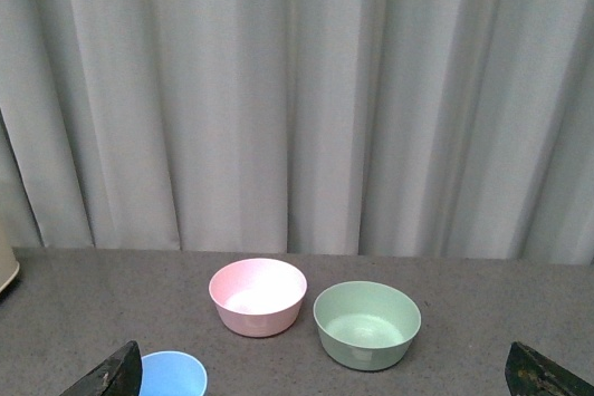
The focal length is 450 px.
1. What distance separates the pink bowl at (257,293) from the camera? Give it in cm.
Roughly 60.2 cm from the viewpoint.
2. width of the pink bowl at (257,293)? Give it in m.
Probably around 0.114 m.
